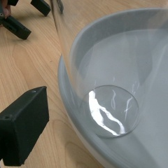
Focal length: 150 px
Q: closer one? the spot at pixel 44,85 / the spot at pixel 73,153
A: The spot at pixel 73,153.
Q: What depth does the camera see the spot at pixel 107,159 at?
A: 9.4 cm.
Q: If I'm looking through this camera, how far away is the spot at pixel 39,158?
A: 14.2 cm.
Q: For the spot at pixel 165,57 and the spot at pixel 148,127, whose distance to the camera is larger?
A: The spot at pixel 165,57.
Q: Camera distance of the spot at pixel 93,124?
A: 14.7 cm.
